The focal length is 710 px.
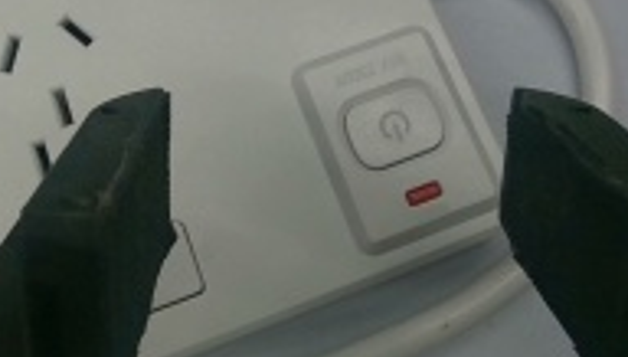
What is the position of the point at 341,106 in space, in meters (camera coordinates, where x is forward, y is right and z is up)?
(0.135, 0.005, 0.014)

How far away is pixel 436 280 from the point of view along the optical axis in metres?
0.152

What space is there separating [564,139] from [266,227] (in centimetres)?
6.2

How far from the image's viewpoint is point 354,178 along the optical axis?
133 millimetres

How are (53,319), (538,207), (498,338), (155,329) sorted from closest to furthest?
(53,319)
(538,207)
(155,329)
(498,338)

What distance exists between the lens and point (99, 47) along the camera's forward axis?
137mm

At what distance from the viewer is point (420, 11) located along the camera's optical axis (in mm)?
142

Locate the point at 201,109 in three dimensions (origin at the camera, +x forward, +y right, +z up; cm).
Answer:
(13.6, -2.2, 1.3)

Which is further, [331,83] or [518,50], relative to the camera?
[518,50]

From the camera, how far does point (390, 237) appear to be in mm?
131

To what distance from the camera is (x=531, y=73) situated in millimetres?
166

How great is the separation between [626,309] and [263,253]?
2.71 inches

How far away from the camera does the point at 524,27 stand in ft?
0.553

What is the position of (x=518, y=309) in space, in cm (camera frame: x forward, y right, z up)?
(15.6, 4.3, -2.7)

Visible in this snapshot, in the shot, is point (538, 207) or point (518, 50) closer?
point (538, 207)

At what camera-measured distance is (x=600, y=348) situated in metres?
0.082

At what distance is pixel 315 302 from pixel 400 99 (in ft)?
0.134

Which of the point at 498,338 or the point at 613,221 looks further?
the point at 498,338

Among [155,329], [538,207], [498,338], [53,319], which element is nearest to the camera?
[53,319]

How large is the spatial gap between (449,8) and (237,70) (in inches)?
2.35

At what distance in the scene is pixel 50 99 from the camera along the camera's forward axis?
5.30 inches

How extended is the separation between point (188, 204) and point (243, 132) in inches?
0.67

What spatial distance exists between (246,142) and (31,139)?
41 mm
